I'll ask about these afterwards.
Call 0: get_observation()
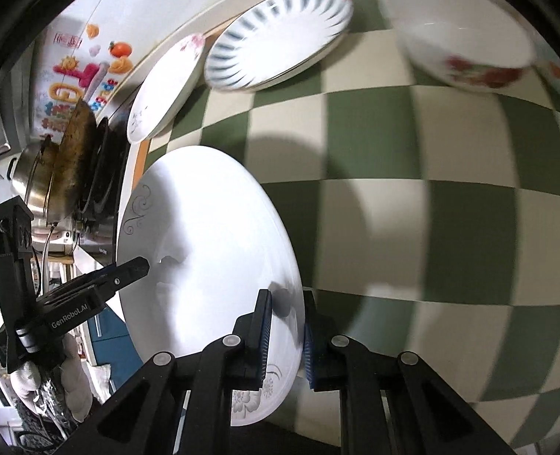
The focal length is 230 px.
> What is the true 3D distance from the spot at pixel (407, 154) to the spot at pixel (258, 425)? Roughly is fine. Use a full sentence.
The spot at pixel (407, 154) and the spot at pixel (258, 425) sit about 11 inches from each other.
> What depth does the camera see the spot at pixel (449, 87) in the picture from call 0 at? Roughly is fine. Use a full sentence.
The distance from the camera to the spot at pixel (449, 87) in the picture from call 0 comes out to 4 inches.
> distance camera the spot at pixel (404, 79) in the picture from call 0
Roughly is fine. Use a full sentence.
The spot at pixel (404, 79) in the picture from call 0 appears at a camera distance of 5 inches.
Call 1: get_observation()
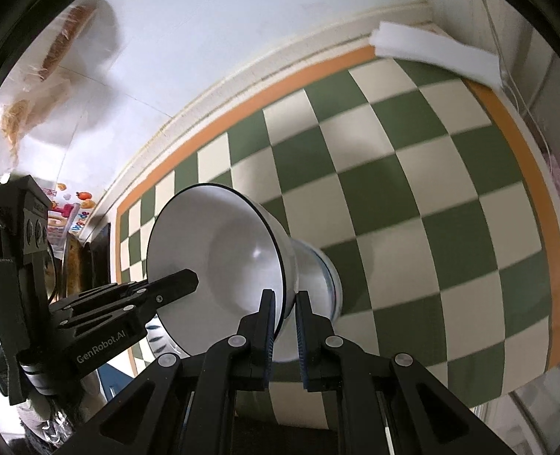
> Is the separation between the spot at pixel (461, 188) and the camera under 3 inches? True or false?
False
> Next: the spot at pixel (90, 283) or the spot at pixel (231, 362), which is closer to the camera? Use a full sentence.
Comparing the spot at pixel (90, 283) with the spot at pixel (231, 362), the nearer to the camera is the spot at pixel (231, 362).
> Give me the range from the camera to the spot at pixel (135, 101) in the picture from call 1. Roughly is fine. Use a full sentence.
From where the picture was taken, the spot at pixel (135, 101) in the picture from call 1 is about 13 inches away.
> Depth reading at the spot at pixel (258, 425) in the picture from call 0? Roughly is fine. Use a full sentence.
Looking through the camera, the spot at pixel (258, 425) in the picture from call 0 is about 7 inches away.
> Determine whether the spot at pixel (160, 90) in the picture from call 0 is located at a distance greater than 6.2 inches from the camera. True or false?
True
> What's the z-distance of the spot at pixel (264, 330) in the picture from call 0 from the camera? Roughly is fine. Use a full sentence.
The spot at pixel (264, 330) in the picture from call 0 is at a depth of 3 inches.
